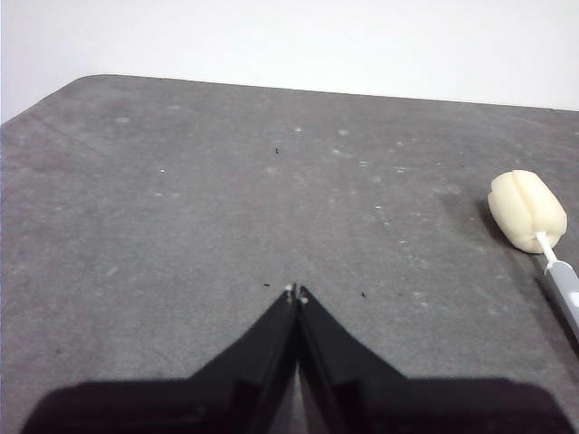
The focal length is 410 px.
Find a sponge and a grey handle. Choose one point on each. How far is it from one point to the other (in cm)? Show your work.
Sponge: pixel (523, 205), depth ~ 36.3 cm
Grey handle: pixel (562, 273), depth ~ 31.4 cm
Difference in the image plane ~ 5.3 cm
Depth difference = 36.3 - 31.4 = 4.9 cm
Total distance = sqrt(difference in the image plane**2 + depth difference**2) = sqrt(5.3**2 + 4.9**2) = 7.2 cm
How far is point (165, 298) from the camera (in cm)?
28.2
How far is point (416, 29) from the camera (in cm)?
67.7
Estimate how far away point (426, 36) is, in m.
0.684
